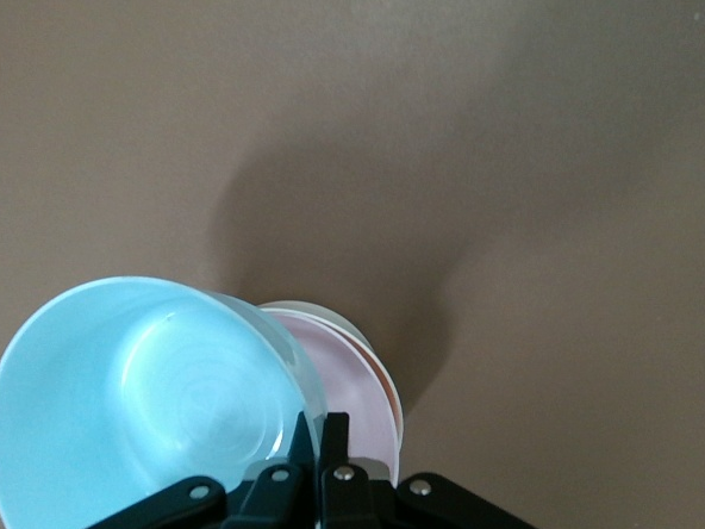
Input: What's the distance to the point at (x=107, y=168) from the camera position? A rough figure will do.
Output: 24 centimetres
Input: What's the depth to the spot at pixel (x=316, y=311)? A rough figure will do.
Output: 24 centimetres
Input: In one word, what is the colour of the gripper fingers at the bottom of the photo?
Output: Black
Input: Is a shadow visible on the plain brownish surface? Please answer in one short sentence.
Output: Yes, a shadow is visible on the surface.
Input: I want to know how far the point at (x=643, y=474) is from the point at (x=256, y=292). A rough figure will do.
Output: 24 centimetres
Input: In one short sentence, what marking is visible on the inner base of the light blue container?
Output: Faint concentric rings are visible on its inner base.
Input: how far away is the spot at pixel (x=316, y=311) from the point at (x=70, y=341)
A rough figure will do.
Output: 11 centimetres
